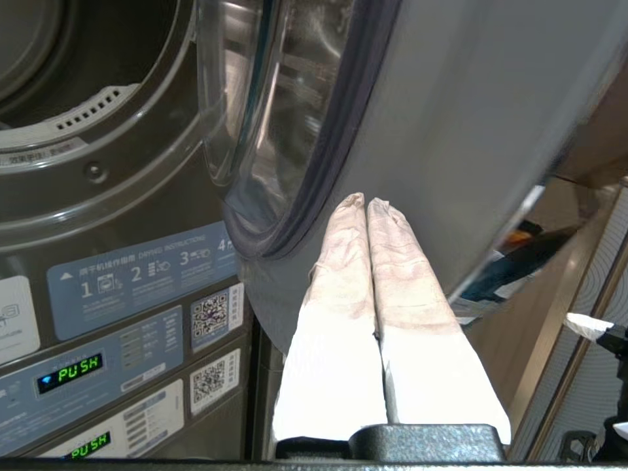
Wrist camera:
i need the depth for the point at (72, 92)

790 mm.

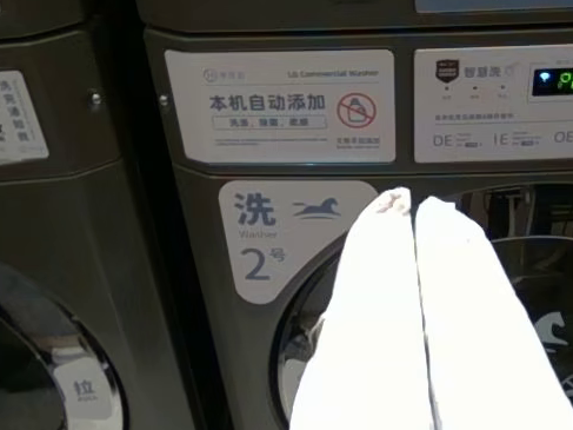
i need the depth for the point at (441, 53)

638 mm.

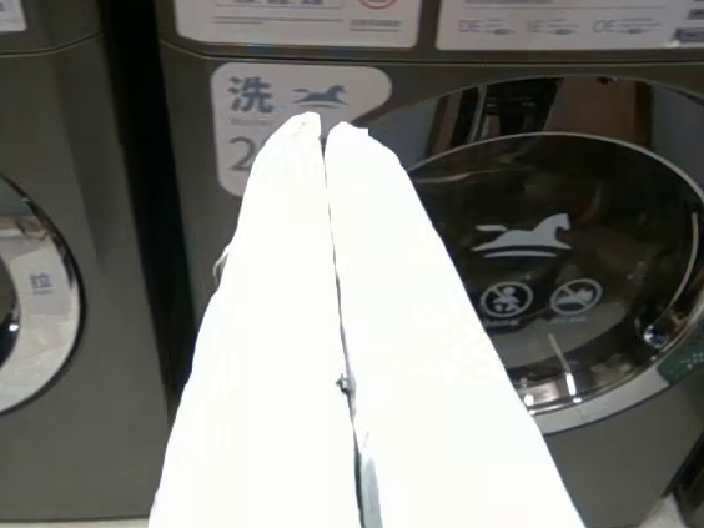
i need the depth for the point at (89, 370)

1024 mm.

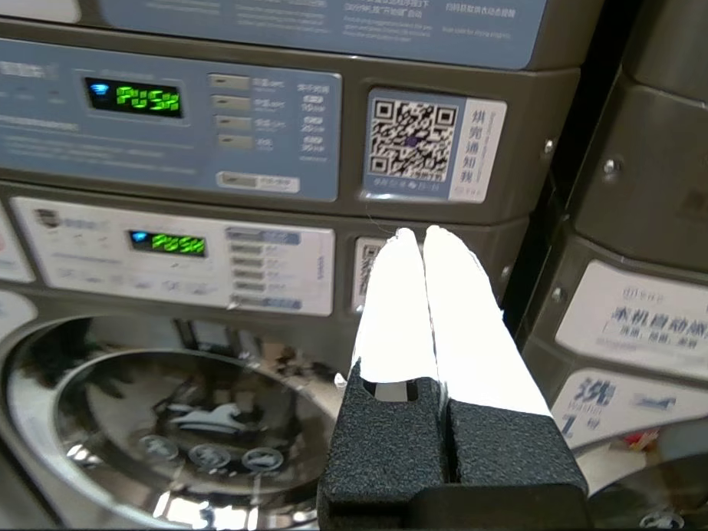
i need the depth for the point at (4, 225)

481 mm.

